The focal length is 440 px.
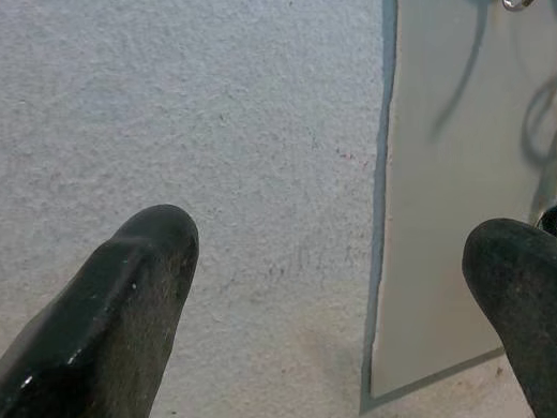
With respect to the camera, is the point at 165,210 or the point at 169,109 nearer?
the point at 165,210

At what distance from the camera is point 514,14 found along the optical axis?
204 millimetres

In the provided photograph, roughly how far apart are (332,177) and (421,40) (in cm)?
7.2

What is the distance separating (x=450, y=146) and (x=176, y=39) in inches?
5.34

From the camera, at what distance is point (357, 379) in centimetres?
21.7

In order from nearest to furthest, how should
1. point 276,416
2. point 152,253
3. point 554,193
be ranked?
point 152,253 < point 276,416 < point 554,193

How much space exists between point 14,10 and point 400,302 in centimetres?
19.4

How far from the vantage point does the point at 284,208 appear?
6.91 inches

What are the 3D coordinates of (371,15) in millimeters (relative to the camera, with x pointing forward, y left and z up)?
(172, -38, 78)

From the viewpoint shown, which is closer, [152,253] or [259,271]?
[152,253]

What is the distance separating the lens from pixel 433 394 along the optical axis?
247 mm

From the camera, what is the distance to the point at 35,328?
64 mm

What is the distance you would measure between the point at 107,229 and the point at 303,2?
10.7 centimetres

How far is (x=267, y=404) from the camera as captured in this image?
195 millimetres

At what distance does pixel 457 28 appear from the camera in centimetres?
19.0

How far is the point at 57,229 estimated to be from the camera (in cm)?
14.1

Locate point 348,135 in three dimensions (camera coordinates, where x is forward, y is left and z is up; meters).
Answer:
(0.180, -0.030, 0.031)

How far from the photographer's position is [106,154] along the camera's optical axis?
142 millimetres

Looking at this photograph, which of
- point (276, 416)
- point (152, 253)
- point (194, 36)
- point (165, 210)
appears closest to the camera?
point (152, 253)

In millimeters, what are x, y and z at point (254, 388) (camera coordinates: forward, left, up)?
(190, 10, -77)

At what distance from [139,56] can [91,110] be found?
0.023 m

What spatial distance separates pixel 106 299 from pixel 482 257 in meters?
0.077

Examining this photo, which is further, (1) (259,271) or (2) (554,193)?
(2) (554,193)
